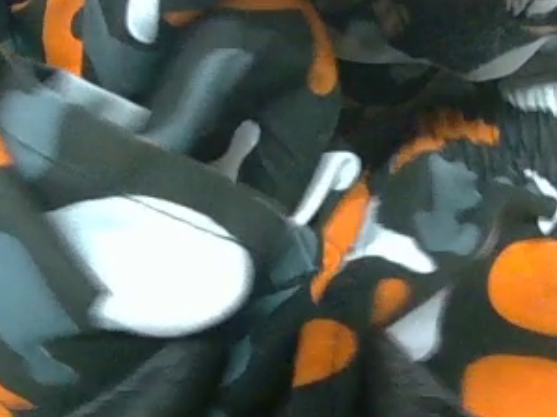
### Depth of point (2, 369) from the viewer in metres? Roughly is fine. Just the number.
0.11

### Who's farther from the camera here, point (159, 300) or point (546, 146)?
point (546, 146)

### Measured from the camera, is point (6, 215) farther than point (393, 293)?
No.

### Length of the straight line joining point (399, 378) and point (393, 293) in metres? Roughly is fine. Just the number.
0.03

